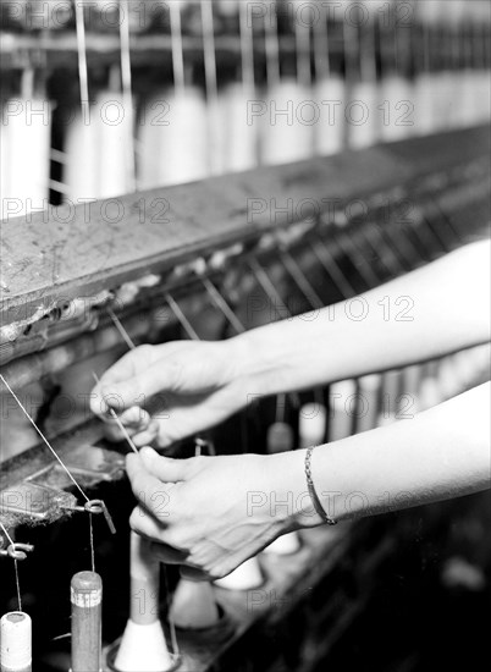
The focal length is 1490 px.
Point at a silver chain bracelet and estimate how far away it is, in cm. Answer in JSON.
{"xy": [313, 490], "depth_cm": 126.8}
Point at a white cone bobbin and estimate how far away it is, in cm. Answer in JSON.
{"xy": [287, 124], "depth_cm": 246.7}
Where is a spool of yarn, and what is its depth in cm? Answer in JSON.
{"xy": [114, 144], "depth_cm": 196.7}
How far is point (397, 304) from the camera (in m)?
1.50
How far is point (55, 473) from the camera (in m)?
1.27
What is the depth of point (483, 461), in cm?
123.4
